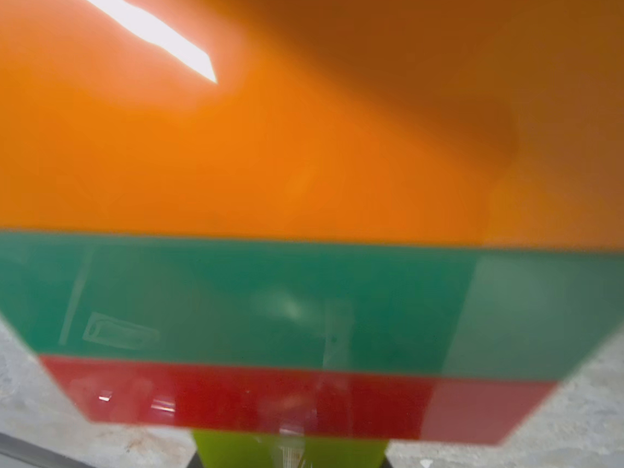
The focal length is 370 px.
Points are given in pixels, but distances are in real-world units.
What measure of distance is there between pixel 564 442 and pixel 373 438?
0.119 m

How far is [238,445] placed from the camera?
0.070 meters

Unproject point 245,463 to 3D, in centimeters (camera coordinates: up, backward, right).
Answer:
(-4.4, -7.4, -1.4)

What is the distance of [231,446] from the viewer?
70 mm

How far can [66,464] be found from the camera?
18.3cm

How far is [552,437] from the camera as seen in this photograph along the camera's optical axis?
142mm

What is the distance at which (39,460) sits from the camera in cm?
18.0

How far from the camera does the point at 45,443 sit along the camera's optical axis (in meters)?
0.155

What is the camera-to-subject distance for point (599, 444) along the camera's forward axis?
5.66 inches

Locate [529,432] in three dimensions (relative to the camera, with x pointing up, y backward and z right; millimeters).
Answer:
(-69, -141, 80)

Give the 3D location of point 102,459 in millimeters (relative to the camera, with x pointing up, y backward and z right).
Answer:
(-97, -160, -97)

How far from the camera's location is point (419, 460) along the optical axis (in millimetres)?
153

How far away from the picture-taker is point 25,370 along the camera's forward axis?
12.8 centimetres
